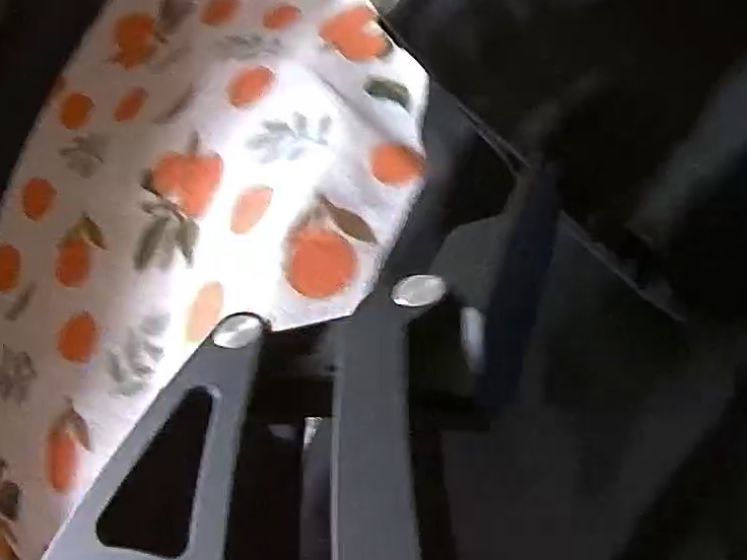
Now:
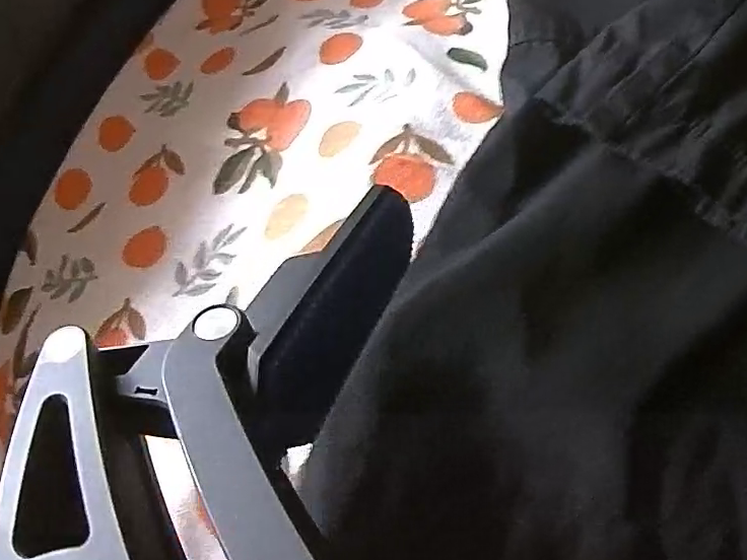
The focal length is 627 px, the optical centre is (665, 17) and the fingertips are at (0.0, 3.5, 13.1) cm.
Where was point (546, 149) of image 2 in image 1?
[483, 200]
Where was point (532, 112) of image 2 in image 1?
[468, 151]
